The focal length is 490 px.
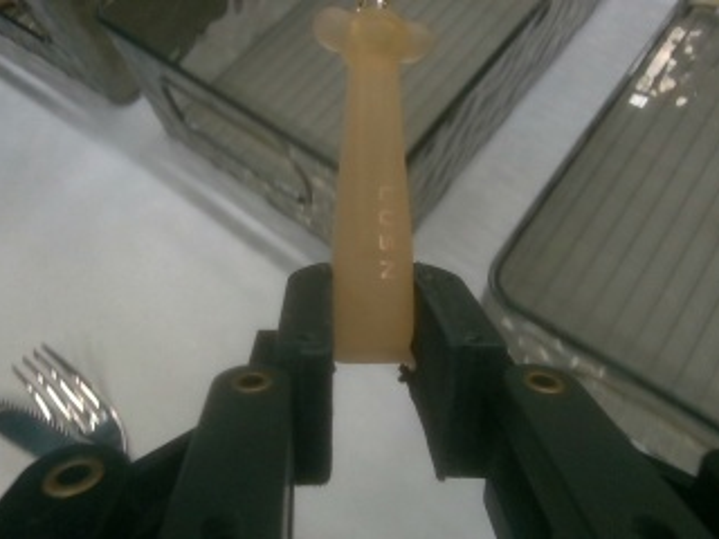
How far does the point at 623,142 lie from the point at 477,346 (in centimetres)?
22.6

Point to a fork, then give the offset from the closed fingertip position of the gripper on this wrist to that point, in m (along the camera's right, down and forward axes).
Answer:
(70, 389), offset (-0.131, 0.048, 0.098)

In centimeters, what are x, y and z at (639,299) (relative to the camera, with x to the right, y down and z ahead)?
(12.3, 1.3, 22.2)

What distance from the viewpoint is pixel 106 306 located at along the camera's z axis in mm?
226

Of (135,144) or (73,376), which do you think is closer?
(73,376)

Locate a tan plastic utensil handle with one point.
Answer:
(374, 169)

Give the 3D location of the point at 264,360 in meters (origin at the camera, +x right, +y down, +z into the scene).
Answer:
(-0.016, 0.015, 0.080)

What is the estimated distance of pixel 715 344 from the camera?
214mm

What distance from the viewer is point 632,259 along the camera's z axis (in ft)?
0.753

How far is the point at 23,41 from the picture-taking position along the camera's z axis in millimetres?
277

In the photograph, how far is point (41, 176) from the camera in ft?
0.841

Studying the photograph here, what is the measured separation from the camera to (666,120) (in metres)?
0.260

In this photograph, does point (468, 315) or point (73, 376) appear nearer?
point (468, 315)

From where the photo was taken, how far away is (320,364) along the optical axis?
0.238 feet

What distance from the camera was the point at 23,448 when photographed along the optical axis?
0.656 ft

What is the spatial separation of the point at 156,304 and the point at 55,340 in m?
0.050

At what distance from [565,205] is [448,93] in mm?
87

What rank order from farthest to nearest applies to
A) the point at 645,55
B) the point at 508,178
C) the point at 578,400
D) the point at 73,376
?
the point at 645,55 > the point at 508,178 > the point at 73,376 > the point at 578,400

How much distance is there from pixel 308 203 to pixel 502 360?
0.142 m
